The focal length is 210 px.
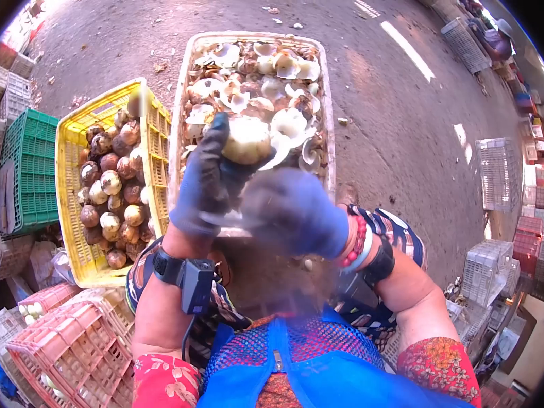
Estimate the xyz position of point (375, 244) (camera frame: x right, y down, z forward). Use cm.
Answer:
(13.7, 5.1, 24.7)

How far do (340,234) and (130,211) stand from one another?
53.5cm

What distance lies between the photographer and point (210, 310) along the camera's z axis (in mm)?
319

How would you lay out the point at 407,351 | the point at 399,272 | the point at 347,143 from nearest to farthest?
the point at 407,351 < the point at 399,272 < the point at 347,143

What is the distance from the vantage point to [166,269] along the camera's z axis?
21.6cm

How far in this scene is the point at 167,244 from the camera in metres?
0.23

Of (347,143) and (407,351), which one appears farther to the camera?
(347,143)

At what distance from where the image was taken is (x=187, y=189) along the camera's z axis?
21.7 centimetres

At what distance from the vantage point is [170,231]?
227 millimetres

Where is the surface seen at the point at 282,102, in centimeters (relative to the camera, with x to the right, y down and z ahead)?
(2.6, -23.8, 45.0)

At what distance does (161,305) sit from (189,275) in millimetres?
73

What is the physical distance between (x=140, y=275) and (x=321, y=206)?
276 mm

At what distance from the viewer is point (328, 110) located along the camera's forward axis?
17.40 inches

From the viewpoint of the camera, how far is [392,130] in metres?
0.79

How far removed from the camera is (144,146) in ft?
1.32

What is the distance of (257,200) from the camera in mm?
190

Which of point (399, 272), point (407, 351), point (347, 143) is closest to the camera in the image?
point (407, 351)

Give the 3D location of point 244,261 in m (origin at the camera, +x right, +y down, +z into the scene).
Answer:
(-0.094, 0.194, 0.686)

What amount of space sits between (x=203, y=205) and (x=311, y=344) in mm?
215

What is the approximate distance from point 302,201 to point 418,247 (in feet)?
0.84

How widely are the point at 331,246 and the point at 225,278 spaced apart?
17.39 inches

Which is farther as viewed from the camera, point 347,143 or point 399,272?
point 347,143
